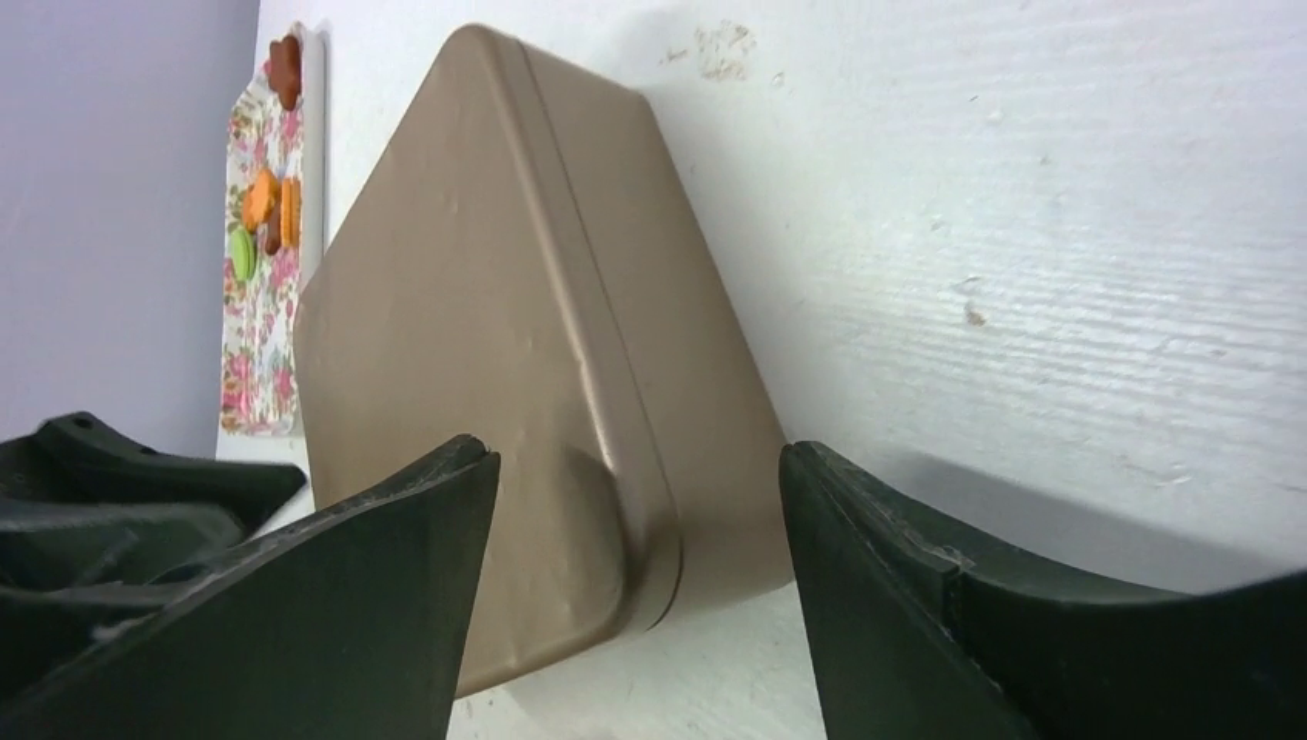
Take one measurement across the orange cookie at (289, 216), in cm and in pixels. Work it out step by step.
True span ≈ 4.6 cm
Endpoints: (289, 179), (289, 247)
Span in the image = 247 - 179 = 68 px
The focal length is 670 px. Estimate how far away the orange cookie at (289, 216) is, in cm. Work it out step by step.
Depth = focal length × true span / span in the image = 670 × 4.6 / 68 = 45.3 cm
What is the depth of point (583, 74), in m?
0.21
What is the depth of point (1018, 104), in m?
0.15
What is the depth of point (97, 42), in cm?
57.5
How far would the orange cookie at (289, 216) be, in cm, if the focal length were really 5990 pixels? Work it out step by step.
Depth = focal length × true span / span in the image = 5990 × 4.6 / 68 = 405.2 cm
